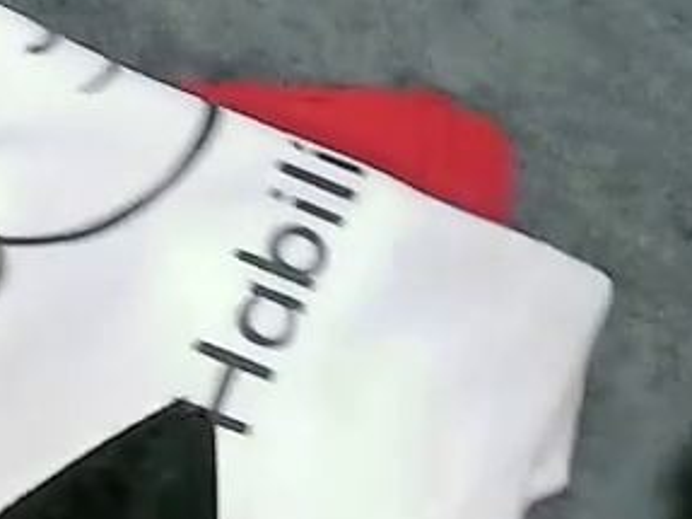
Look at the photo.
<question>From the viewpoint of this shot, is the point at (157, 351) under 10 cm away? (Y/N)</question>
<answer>N.</answer>
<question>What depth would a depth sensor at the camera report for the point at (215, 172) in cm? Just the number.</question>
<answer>23.9</answer>
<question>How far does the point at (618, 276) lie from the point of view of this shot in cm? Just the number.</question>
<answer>31.6</answer>
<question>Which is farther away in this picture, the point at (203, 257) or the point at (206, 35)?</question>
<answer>point at (206, 35)</answer>
